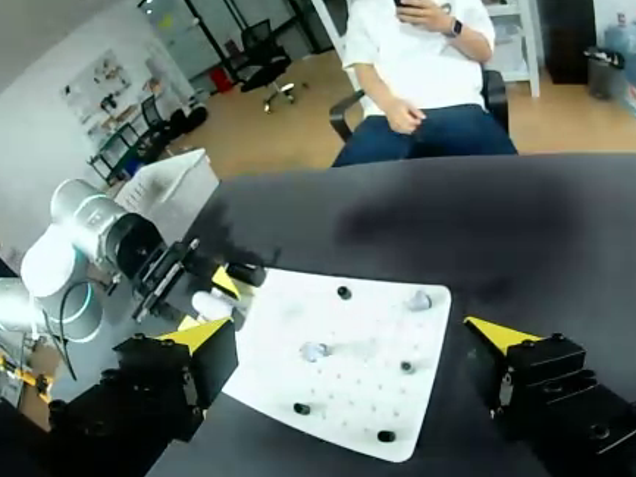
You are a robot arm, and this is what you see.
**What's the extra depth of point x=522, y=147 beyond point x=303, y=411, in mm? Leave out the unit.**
985

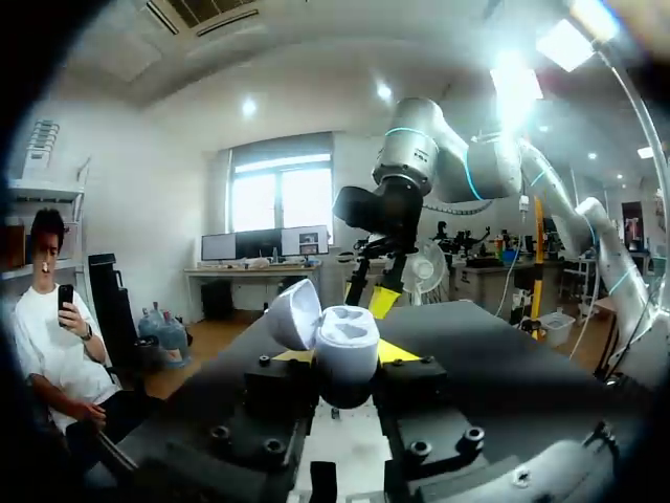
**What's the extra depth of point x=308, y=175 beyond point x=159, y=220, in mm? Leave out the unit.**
1065

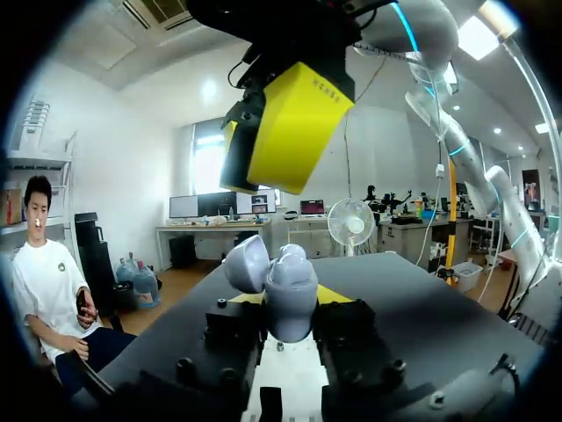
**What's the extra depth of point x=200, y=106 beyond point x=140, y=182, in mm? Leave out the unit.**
295

